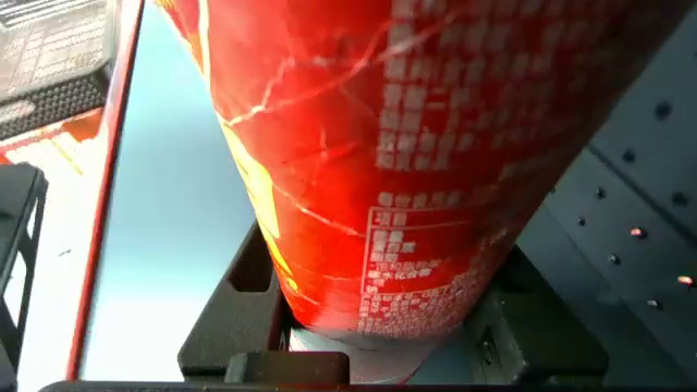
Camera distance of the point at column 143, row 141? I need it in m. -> 0.343 m
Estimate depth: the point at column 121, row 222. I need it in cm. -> 28.0 cm
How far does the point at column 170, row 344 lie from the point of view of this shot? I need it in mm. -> 213 mm
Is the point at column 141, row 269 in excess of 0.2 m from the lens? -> Yes
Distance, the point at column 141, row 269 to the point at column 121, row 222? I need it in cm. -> 5.4 cm
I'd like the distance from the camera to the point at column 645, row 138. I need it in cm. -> 13.0 cm
